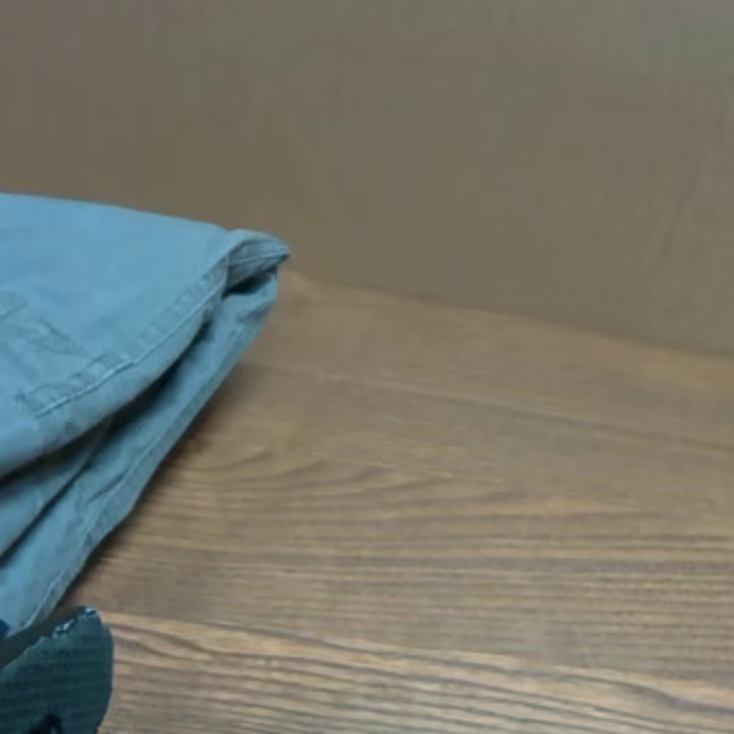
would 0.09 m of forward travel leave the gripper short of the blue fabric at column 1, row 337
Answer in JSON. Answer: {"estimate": true}
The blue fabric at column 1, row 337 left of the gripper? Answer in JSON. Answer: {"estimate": true}
